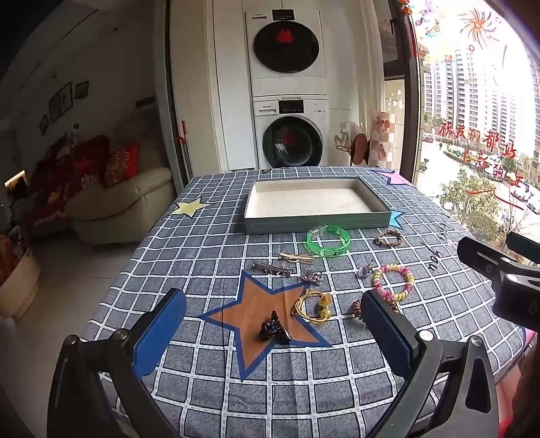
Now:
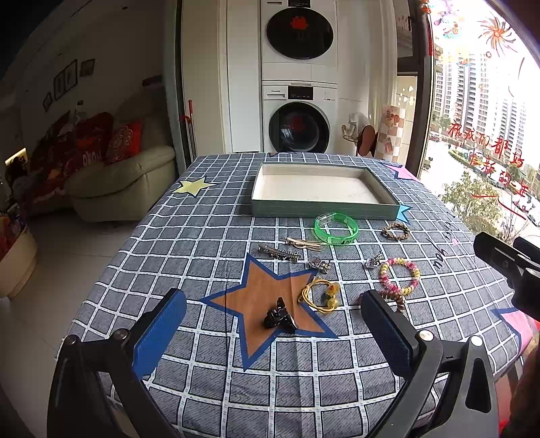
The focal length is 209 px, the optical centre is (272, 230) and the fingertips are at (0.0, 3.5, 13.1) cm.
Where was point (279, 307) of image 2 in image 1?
[272, 320]
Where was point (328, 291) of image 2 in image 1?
[321, 302]
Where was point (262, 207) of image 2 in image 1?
[256, 225]
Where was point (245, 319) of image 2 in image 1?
[242, 332]
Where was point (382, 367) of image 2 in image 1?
[378, 373]
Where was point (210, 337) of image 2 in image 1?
[208, 351]
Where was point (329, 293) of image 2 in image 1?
[321, 304]
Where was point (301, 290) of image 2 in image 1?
[295, 302]
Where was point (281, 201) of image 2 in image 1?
[274, 218]
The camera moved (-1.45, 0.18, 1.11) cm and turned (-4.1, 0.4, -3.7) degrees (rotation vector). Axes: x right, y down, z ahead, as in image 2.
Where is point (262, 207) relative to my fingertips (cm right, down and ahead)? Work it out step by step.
Match in image 1: (256, 225)
Lens distortion: small
With the camera's turn undone = (256, 225) rotated by (4.1, -0.4, 3.7) degrees = (255, 209)
Disparity in x = 255 - 262 = -7 px, too small to triangulate
Depth: about 36.8 cm
Right of the camera = (x - centre x) * depth / focal length = (262 - 272) * 36.8 / 209 = -1.8 cm
Down from the camera = (y - centre y) * depth / focal length = (207 - 230) * 36.8 / 209 = -4.0 cm
Offset = (right, down, depth) - fingertips = (-1.8, -4.0, 36.8) - (0.0, 3.5, 13.1) = (-1.8, -7.5, 23.7) cm
If I closed now, would that point be between the fingertips? no
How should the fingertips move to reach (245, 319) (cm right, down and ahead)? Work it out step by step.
Match in image 1: (242, 332)
Lens distortion: small
With the camera's turn undone = (242, 332) rotated by (4.1, -0.4, 3.7) degrees = (236, 312)
Disparity in x = 236 - 245 = -9 px, too small to triangulate
Depth: about 21.7 cm
Right of the camera: about -2.9 cm
Down from the camera: about 9.9 cm
Offset = (right, down, depth) - fingertips = (-2.9, 9.9, 21.7) - (0.0, 3.5, 13.1) = (-2.9, 6.4, 8.6) cm
If I closed now, would that point be between the fingertips? no
